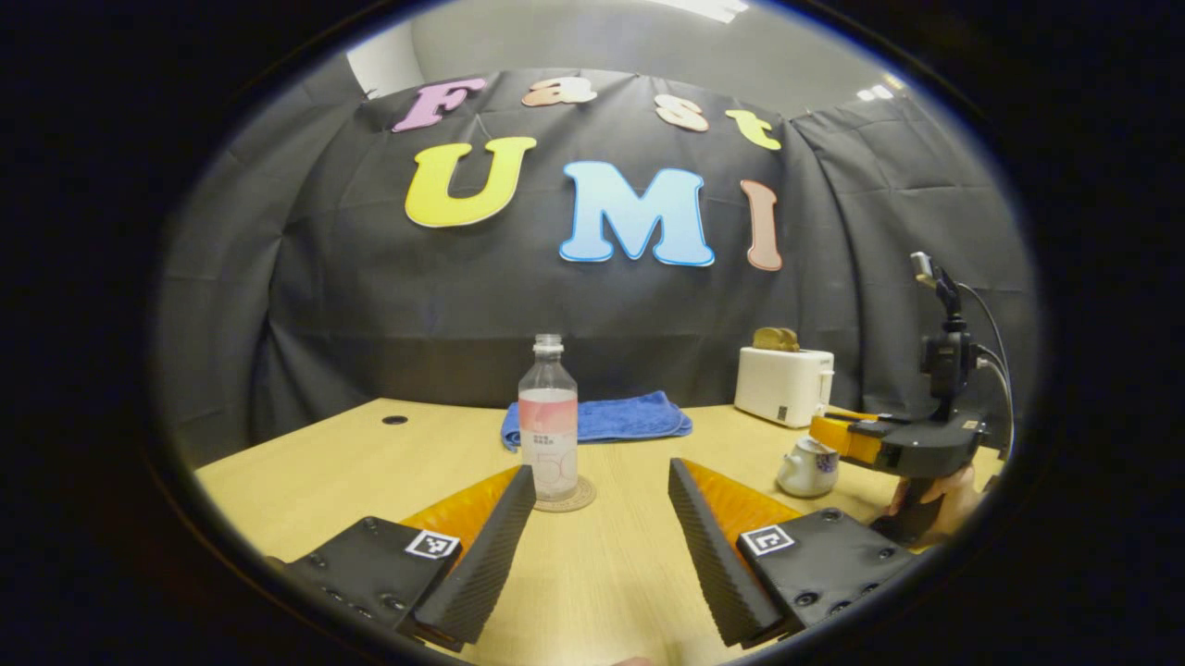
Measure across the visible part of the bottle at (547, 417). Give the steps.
Physical size ≈ 5.9 cm
Edge pixels: (519, 417), (576, 417)
Apparent size = 576 - 519 = 57 px
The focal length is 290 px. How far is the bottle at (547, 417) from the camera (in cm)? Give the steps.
Depth = focal length · physical size / apparent size = 290 · 5.9 / 57 = 30.0 cm
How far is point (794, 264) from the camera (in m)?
0.747
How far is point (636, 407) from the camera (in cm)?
61.6
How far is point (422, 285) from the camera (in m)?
0.588
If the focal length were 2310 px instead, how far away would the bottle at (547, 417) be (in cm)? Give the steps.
Depth = focal length · physical size / apparent size = 2310 · 5.9 / 57 = 239.1 cm
